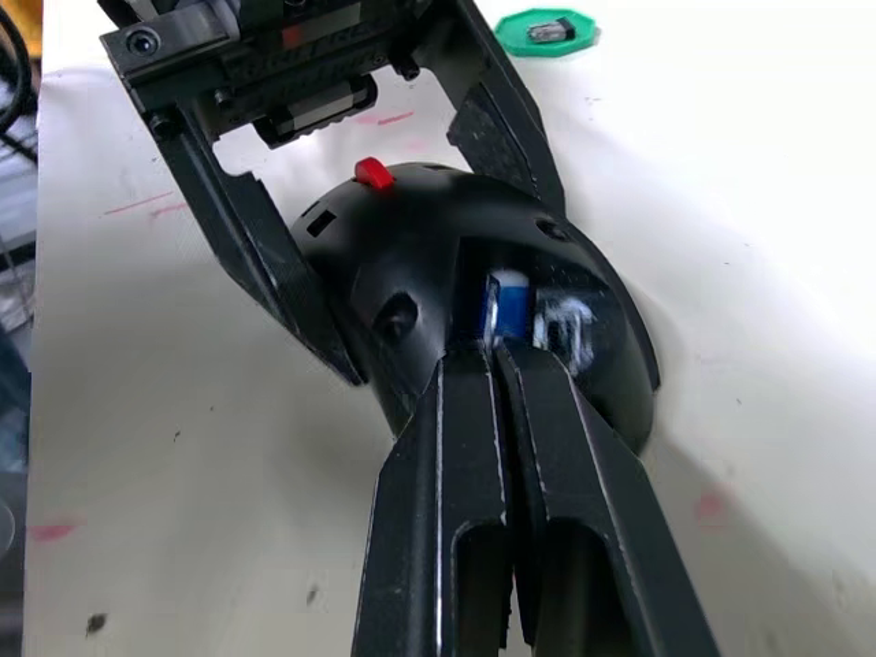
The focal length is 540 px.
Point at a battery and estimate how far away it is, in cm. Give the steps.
Pixel: (557, 30)
Opposite edges: (527, 34), (573, 28)
Span in pixels = sqrt((573 - 527)^2 + (34 - 28)^2) = 46 px
True span: about 2.1 cm
Distance from the camera = focal length * true span / span in pixels = 540 * 2.1 / 46 = 24.7 cm
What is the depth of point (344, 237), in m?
0.126
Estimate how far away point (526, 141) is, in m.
0.138
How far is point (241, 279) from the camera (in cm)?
11.3
